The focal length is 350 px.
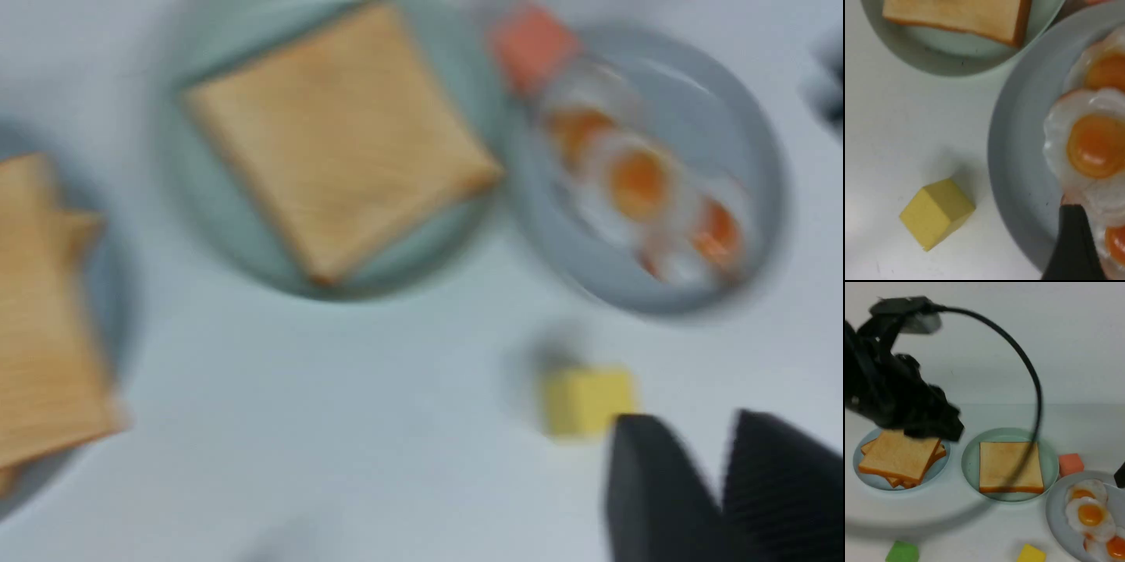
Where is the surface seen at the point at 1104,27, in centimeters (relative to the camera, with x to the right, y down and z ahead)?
(7.6, -7.1, 22.1)

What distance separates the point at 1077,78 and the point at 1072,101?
0.057 feet

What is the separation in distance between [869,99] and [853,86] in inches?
0.92

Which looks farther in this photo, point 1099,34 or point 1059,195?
point 1059,195

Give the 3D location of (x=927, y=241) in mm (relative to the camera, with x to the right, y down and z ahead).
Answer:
(-43, 75, 265)

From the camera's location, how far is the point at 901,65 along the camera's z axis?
311 millimetres

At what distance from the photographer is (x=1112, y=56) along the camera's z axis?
0.22m

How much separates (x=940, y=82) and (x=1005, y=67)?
5.9 centimetres

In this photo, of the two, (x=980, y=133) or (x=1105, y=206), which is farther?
(x=980, y=133)

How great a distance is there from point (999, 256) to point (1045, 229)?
50 millimetres

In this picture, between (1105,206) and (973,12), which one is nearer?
(1105,206)

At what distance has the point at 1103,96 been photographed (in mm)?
215

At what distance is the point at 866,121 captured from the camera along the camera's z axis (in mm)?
335

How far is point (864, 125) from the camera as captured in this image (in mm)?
336

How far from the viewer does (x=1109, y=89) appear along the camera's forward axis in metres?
0.21

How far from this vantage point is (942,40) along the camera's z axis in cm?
28.8

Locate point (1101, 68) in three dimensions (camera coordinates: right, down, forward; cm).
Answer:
(7.3, -4.5, 22.0)

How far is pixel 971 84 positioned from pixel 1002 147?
0.06m

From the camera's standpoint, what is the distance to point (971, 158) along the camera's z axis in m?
0.29

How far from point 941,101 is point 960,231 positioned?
0.11 meters

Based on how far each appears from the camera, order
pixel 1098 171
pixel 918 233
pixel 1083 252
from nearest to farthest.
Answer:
pixel 1083 252, pixel 1098 171, pixel 918 233

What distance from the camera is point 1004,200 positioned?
25.4 centimetres

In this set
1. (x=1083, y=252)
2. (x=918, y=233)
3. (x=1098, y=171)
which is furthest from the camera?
(x=918, y=233)
